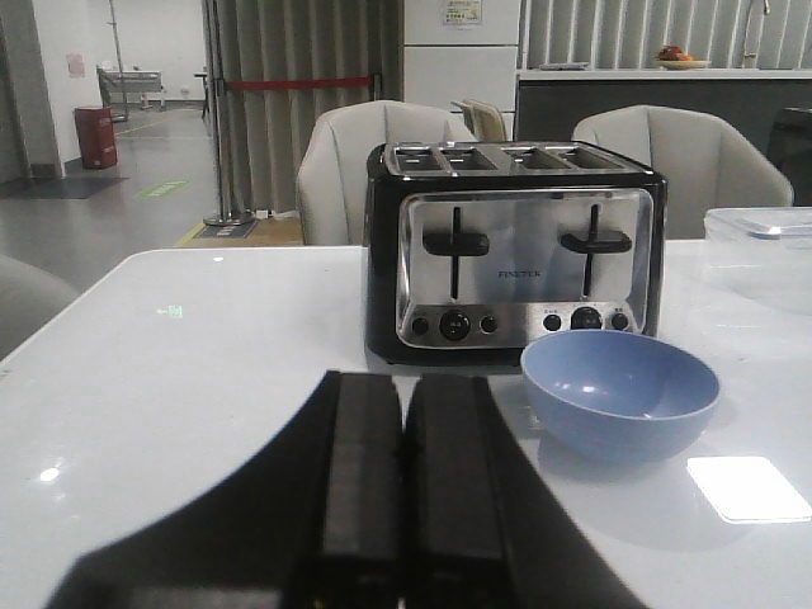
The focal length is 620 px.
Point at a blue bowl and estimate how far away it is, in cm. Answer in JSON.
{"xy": [618, 397], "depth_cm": 49.3}
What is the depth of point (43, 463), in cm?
43.6
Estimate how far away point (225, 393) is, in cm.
52.7
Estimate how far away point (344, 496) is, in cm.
8.2
